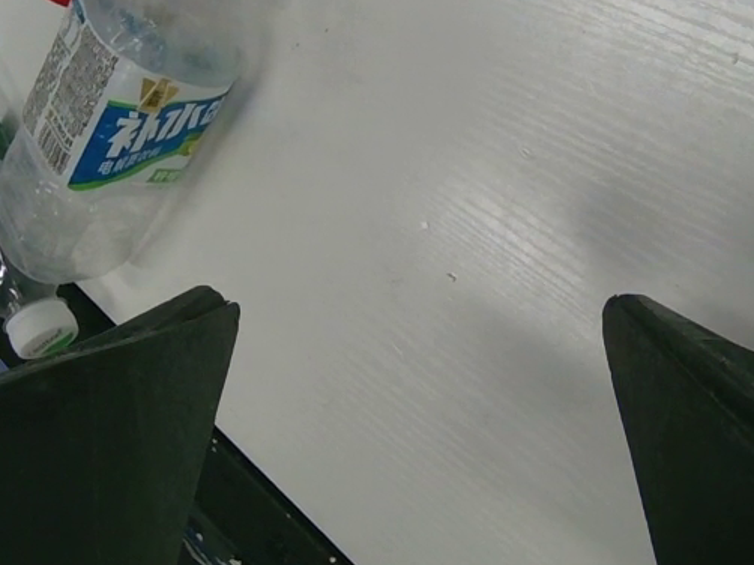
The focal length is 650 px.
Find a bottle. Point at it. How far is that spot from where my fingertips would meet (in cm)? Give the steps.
Where the fingertips would meet: pixel (416, 304), depth ~ 14.9 cm
Bottle: pixel (138, 72), depth ~ 25.2 cm
Ahead = object depth - fingertip depth = 25.2 - 14.9 = 10.3 cm
Right of the fingertips ~ -11.0 cm
Down from the fingertips ~ -7.7 cm
Total distance = sqrt(ahead**2 + right**2 + down**2) = sqrt(10.3**2 + (-11.0)**2 + (-7.7)**2) = 16.9 cm
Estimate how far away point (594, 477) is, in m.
0.231
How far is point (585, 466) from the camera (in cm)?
23.2
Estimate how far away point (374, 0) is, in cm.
26.5
